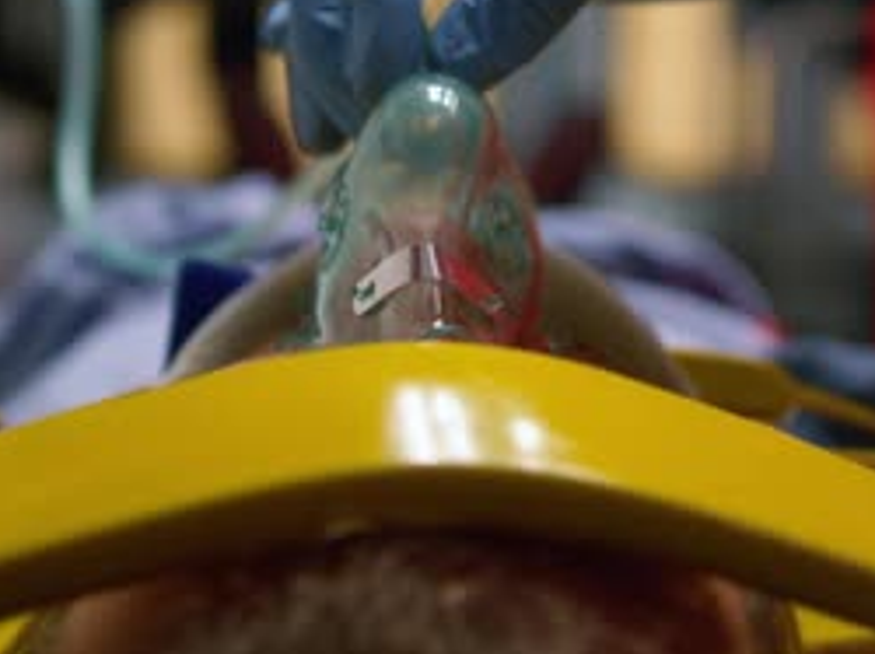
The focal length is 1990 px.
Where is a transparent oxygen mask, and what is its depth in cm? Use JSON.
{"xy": [428, 229], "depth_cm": 48.4}
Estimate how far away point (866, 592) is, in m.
0.368
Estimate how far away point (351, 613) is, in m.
0.374
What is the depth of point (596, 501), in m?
0.355
